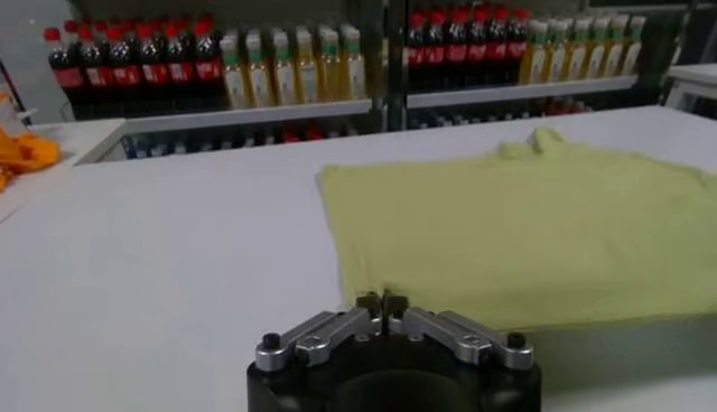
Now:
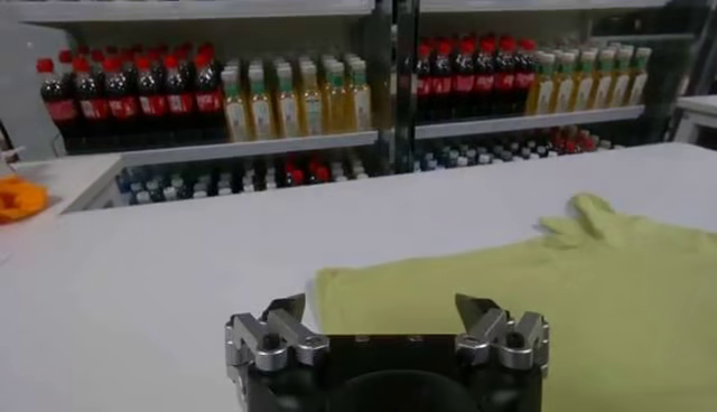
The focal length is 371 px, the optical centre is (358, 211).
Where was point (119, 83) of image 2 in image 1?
[122, 51]
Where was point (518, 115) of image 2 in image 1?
[510, 85]
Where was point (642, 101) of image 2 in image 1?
[635, 71]
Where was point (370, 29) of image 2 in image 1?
[366, 1]
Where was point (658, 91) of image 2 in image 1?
[651, 61]
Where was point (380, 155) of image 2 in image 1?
[374, 124]
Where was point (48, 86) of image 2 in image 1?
[56, 54]
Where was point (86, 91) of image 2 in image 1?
[92, 59]
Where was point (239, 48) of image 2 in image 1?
[238, 19]
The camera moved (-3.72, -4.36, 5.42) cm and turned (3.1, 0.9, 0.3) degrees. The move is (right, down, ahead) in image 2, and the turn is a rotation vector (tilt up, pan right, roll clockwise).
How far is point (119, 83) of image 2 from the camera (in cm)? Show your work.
Match in image 1: (122, 51)
Lens distortion: small
With the camera's turn undone = (122, 51) rotated by (-3.1, -0.9, -0.3) degrees = (118, 74)
Shift in y = 74 − 83 = -9 px, too small to triangulate
Estimated depth ≈ 93.2 cm
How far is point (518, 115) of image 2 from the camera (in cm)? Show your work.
Match in image 1: (510, 85)
Lens distortion: small
With the camera's turn undone = (510, 85) rotated by (-3.1, -0.9, -0.3) degrees = (500, 107)
Shift in x = 500 − 518 = -18 px
Pixels from centre = 500 − 358 = 142 px
Depth = (focal length × move right − pixels from centre × move ahead) / shift = (371 × (-3.72) − 142 × 5.42) / (-18) = (-1380.12 − 769.64) / (-18) = -2149.76 / (-18) = 119.4 cm
